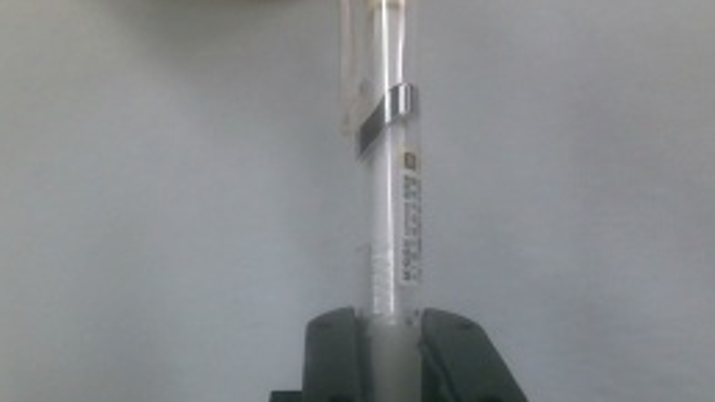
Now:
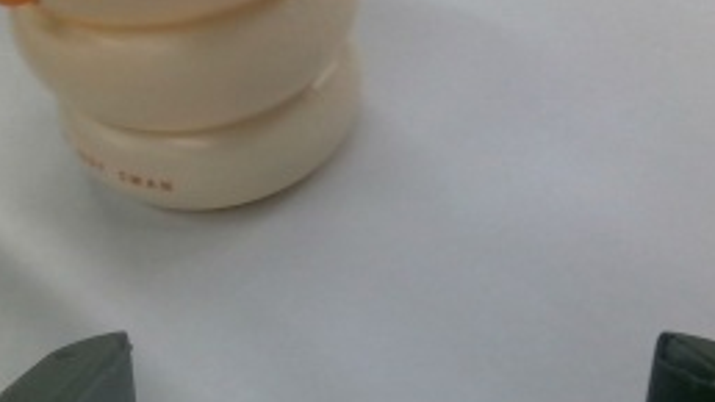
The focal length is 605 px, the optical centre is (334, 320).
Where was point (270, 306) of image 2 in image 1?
[289, 94]
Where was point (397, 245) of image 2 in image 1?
[423, 36]
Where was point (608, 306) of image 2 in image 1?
[626, 116]
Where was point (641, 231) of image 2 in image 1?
[692, 33]
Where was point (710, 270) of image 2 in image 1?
out of view
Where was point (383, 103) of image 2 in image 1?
out of view
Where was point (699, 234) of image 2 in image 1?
out of view
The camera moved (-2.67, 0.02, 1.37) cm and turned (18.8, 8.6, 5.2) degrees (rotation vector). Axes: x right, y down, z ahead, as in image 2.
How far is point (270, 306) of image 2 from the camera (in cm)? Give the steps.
Match in image 1: (289, 94)
Lens distortion: small
Without the rotation = (289, 94) rotated by (-18.8, -8.6, -5.2) degrees = (190, 308)
Parallax in x = 190 − 270 = -80 px
Pixels from centre = 190 − 334 = -144 px
Depth = (focal length × move right − pixels from centre × move ahead) ÷ parallax = (605 × (-2.67) − (-144) × 1.37) ÷ (-80) = (-1615.35 − (-197.28)) ÷ (-80) = -1418.07 ÷ (-80) = 17.7 cm
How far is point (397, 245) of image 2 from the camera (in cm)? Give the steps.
Match in image 1: (423, 36)
Lens distortion: small
Without the rotation = (423, 36) rotated by (-18.8, -8.6, -5.2) degrees = (312, 252)
Parallax in x = 312 − 397 = -85 px
Pixels from centre = 312 − 334 = -22 px
Depth = (focal length × move right − pixels from centre × move ahead) ÷ parallax = (605 × (-2.67) − (-22) × 1.37) ÷ (-85) = (-1615.35 − (-30.14)) ÷ (-85) = -1585.21 ÷ (-85) = 18.6 cm
